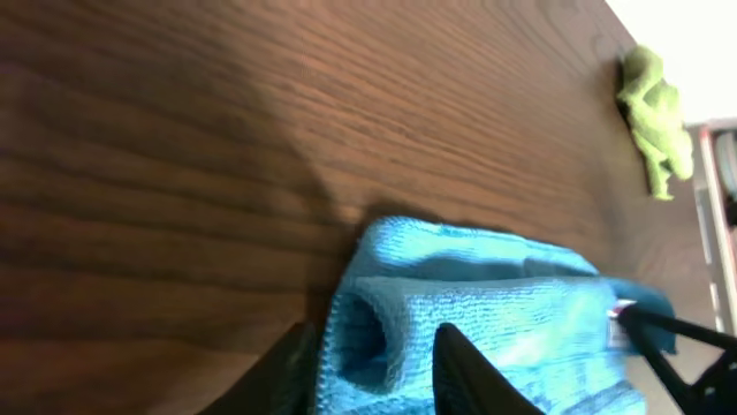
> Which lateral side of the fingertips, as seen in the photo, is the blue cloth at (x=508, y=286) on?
right
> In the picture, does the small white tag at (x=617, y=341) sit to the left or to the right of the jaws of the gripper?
right
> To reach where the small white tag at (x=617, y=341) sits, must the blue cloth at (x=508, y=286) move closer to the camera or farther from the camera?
farther
